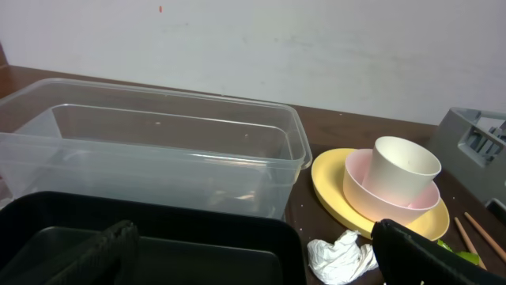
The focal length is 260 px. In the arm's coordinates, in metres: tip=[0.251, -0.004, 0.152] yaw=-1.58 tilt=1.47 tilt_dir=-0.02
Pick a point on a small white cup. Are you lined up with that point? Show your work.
Small white cup: at (403, 171)
Going straight down, the gripper lands: below the image
Gap right in the image ≈ 0.177 m
Gap up in the image ≈ 0.160 m
Image right, in the arm's axes = (cos(yaw), sin(yaw)) = (cos(-1.58), sin(-1.58)) = (-0.009, -1.000)
Image up, in the arm's axes = (-sin(yaw), cos(yaw)) = (1.000, -0.009)
Move = gap right · image right + gap up · image up = 0.177 · (-0.009, -1.000) + 0.160 · (1.000, -0.009) = (0.158, -0.178) m
New position = tip + move = (0.251, -0.004) + (0.158, -0.178) = (0.409, -0.182) m
Length of the move = √(0.158² + (-0.178)²) = 0.238 m
Lined up (within 0.02 m)? 0.238 ≥ 0.02, so no
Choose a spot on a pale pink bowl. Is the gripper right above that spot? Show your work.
Pale pink bowl: at (371, 197)
Going straight down, the gripper lands: below the image
Gap right in the image ≈ 0.157 m
Gap up in the image ≈ 0.158 m
Image right, in the arm's axes = (cos(yaw), sin(yaw)) = (cos(-1.58), sin(-1.58)) = (-0.009, -1.000)
Image up, in the arm's axes = (-sin(yaw), cos(yaw)) = (1.000, -0.009)
Move = gap right · image right + gap up · image up = 0.157 · (-0.009, -1.000) + 0.158 · (1.000, -0.009) = (0.157, -0.158) m
New position = tip + move = (0.251, -0.004) + (0.157, -0.158) = (0.408, -0.162) m
Length of the move = √(0.157² + (-0.158)²) = 0.223 m
Lined up (within 0.02 m)? 0.223 ≥ 0.02, so no
